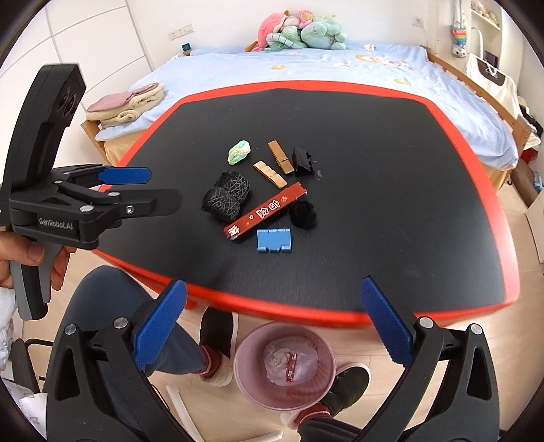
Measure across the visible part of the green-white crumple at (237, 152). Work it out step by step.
True size ~ 3.8 cm
Edge pixels: (227, 161), (249, 143)
Apparent size = sqrt((249 - 227)**2 + (161 - 143)**2) = 28 px
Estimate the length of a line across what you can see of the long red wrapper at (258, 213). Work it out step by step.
True size ~ 9.4 cm
Edge pixels: (225, 235), (302, 187)
Apparent size = sqrt((302 - 225)**2 + (235 - 187)**2) = 91 px
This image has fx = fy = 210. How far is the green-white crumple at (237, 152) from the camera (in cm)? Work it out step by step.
Distance = focal length * true size / apparent size = 210 * 3.8 / 28 = 28.5 cm
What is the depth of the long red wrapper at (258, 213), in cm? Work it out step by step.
Distance = focal length * true size / apparent size = 210 * 9.4 / 91 = 21.7 cm
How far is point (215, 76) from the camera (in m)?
0.80
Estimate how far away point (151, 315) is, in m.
0.07
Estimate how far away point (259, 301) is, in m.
0.18
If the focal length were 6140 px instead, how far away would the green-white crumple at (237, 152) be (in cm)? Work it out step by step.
Distance = focal length * true size / apparent size = 6140 * 3.8 / 28 = 833.3 cm
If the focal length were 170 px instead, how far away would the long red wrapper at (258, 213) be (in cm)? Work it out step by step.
Distance = focal length * true size / apparent size = 170 * 9.4 / 91 = 17.6 cm
